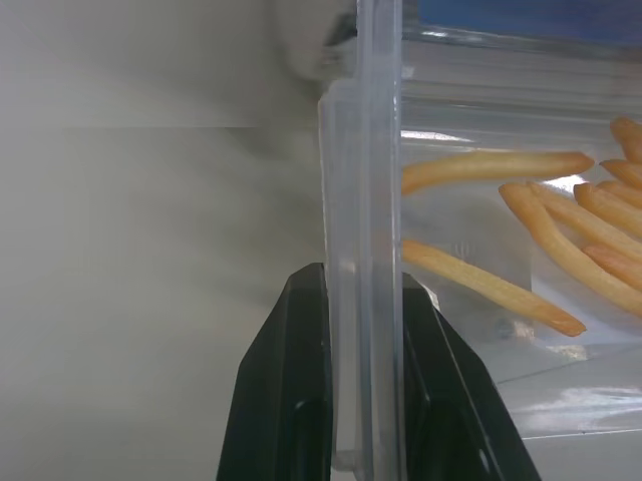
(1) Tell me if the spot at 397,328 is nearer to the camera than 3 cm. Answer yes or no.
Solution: no
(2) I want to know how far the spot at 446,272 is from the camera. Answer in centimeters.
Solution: 13.9
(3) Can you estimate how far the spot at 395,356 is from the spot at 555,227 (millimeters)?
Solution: 119
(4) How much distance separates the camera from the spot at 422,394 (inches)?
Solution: 2.4
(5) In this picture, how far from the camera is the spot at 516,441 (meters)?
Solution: 0.056
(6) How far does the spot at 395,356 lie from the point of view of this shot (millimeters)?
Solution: 68
